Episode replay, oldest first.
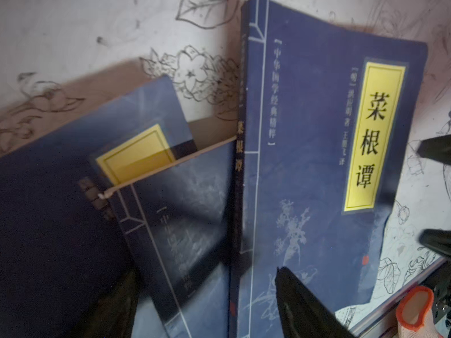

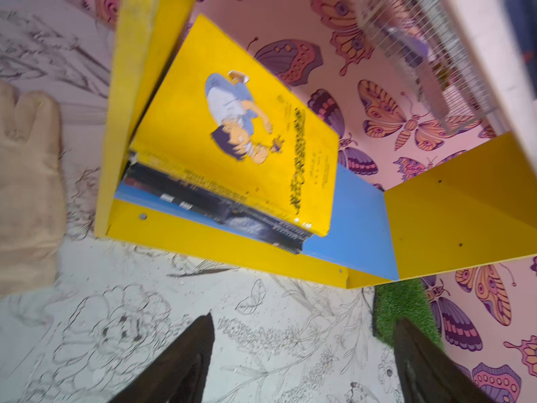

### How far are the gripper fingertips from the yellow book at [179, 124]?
17.5 cm

